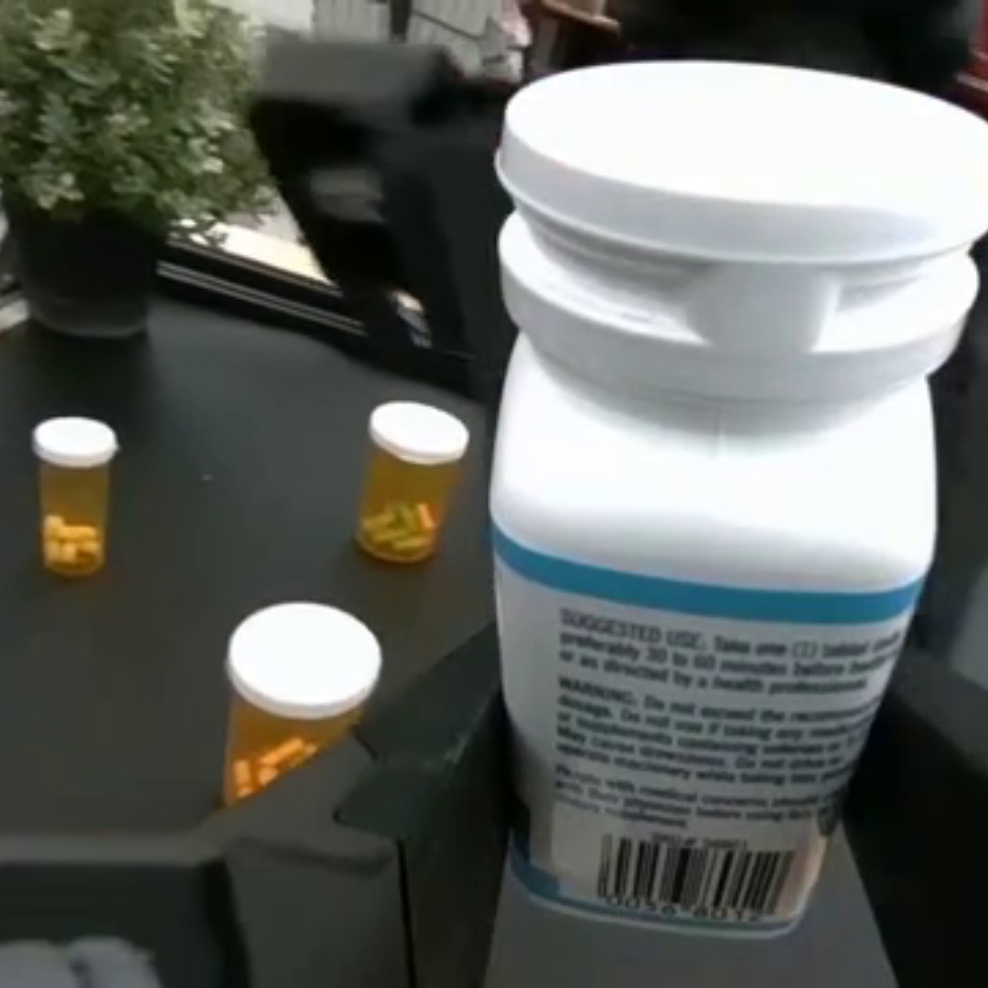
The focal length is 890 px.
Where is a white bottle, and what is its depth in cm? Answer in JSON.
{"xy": [758, 204], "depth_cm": 5.6}
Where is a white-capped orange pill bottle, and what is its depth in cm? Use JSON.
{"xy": [303, 654], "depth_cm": 27.2}
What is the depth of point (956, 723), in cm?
7.5
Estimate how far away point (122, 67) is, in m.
0.419
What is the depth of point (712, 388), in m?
0.065
